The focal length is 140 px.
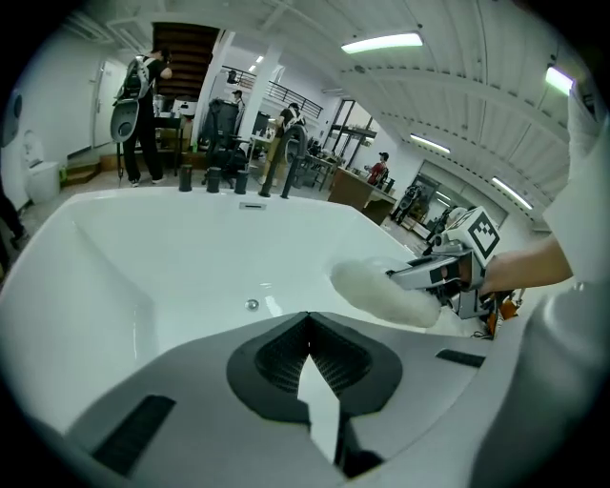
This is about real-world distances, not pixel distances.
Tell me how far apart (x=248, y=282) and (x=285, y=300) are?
217 mm

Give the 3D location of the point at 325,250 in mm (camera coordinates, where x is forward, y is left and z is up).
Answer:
(963, -133, -46)

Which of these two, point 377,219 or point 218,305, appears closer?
point 218,305

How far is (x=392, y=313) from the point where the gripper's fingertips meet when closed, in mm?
135

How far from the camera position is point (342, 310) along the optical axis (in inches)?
31.44

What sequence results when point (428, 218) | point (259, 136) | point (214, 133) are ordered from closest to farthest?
point (214, 133), point (259, 136), point (428, 218)

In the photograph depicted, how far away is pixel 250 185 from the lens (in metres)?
2.127

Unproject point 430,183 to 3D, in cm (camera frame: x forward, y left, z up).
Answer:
(372.1, -416.7, 201.5)

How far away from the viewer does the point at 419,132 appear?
274.4cm

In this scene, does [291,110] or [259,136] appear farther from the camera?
[259,136]

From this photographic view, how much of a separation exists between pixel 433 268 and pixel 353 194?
54.08 inches

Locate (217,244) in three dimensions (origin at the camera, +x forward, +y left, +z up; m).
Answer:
(0.522, 0.351, -0.004)

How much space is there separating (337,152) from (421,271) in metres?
6.087

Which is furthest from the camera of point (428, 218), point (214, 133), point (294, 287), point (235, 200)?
point (428, 218)

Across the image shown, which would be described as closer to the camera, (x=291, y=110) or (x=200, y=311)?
(x=200, y=311)

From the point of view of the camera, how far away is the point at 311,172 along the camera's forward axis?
3339 mm

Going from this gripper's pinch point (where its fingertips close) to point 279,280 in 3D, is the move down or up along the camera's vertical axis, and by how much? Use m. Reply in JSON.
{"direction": "down", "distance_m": 0.164}

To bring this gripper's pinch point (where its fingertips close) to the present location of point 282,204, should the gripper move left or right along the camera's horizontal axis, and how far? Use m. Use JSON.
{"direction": "left", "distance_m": 0.110}

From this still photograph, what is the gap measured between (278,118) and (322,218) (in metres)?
1.911

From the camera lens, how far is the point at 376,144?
4.226 m

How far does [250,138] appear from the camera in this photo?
2.143m

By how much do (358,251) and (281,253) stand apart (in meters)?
0.490

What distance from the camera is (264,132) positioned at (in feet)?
7.610

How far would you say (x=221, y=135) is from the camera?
205.7cm

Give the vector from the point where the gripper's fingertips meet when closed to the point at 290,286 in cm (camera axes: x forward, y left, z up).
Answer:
(70.4, 9.9, -19.7)

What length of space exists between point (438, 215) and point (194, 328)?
19.591 feet

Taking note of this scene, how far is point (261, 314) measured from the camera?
624mm
